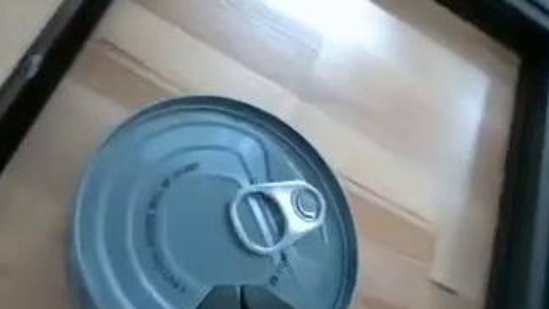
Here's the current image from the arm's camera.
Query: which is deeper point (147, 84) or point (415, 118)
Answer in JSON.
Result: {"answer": "point (415, 118)"}
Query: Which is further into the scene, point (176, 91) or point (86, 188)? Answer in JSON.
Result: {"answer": "point (176, 91)"}
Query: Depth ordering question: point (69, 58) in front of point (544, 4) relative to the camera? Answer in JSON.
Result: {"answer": true}
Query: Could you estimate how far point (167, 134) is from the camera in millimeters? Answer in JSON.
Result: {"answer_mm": 159}
